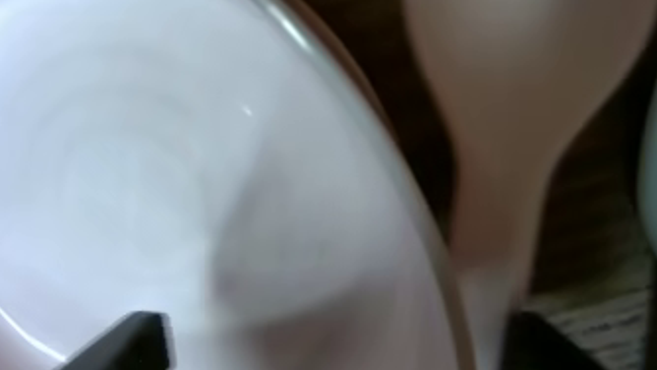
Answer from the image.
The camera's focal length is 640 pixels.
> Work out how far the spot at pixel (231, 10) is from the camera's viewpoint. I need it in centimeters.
9.0 centimeters
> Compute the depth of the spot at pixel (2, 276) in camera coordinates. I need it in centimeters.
12.1 centimeters
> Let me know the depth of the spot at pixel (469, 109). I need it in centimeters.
9.8 centimeters
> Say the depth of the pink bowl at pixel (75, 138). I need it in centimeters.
10.5 centimeters
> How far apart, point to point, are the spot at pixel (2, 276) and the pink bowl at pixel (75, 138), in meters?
0.035 meters
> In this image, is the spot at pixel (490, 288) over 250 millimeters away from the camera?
nope
